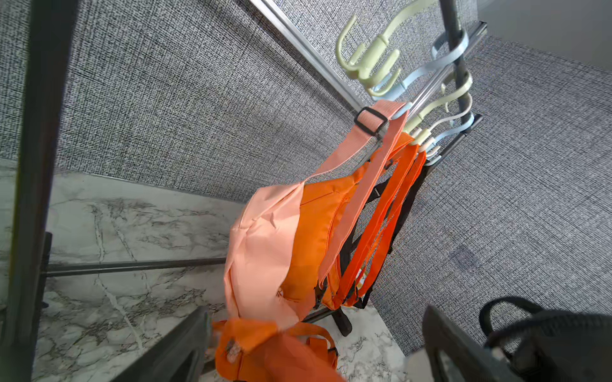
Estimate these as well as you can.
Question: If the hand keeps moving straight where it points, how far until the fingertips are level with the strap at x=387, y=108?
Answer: roughly 25.3cm

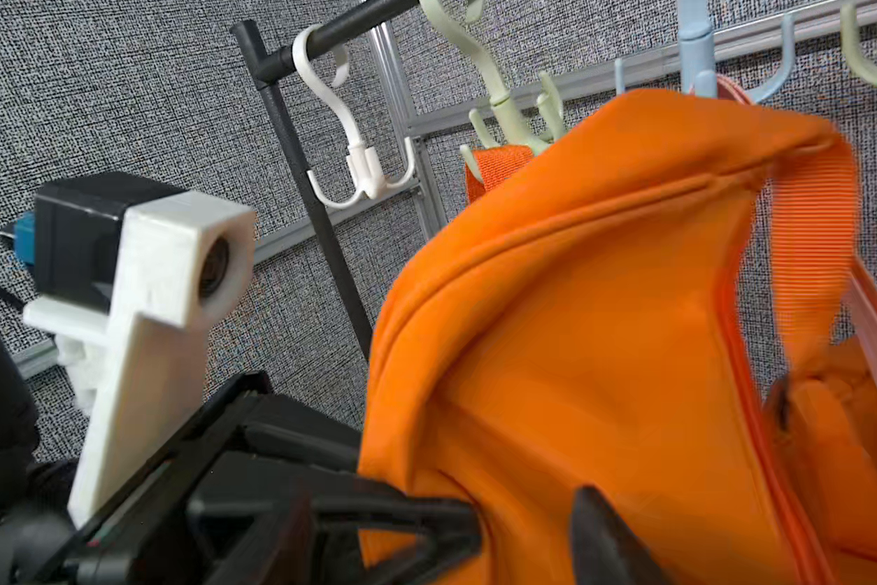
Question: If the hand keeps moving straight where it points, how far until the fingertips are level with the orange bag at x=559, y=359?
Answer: roughly 4.5cm

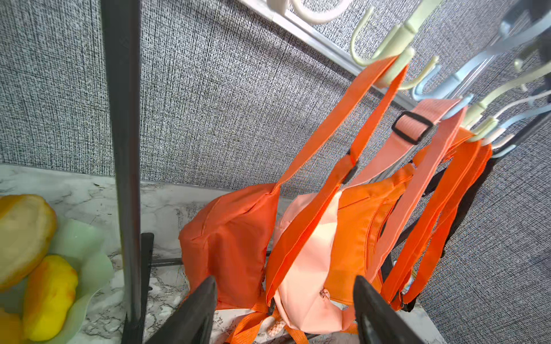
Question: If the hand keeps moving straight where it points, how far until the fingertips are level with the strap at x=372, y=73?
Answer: roughly 12.8cm

